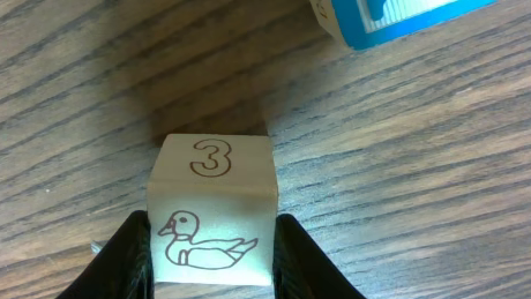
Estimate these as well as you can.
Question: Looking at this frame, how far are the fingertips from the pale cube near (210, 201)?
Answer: about 15 mm

